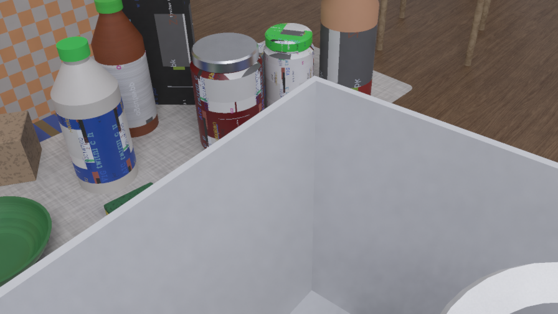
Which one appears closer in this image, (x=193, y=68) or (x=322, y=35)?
(x=193, y=68)

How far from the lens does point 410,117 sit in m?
0.321

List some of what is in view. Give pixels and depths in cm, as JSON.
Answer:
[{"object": "bottle", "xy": [93, 120], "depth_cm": 54.6}, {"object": "jar", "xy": [225, 83], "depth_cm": 58.3}]

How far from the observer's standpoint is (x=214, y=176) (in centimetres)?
30.5

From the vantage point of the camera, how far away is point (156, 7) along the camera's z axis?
0.663 meters

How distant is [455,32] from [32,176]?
2.260m

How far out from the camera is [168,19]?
0.672 metres

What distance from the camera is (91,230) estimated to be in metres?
0.249

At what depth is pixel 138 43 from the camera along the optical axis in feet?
2.069

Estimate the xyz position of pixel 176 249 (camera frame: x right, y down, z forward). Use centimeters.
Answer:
(-5.8, 5.2, 30.3)

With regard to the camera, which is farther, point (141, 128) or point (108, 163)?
point (141, 128)

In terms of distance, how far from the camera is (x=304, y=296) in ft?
1.571

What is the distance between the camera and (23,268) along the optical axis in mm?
479

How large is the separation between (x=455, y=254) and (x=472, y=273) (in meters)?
0.016

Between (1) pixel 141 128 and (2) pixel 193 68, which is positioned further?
(1) pixel 141 128

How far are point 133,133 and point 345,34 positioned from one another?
0.294m

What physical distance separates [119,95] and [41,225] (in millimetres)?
155

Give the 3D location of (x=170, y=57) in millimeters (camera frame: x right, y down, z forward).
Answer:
(-142, -132, 704)
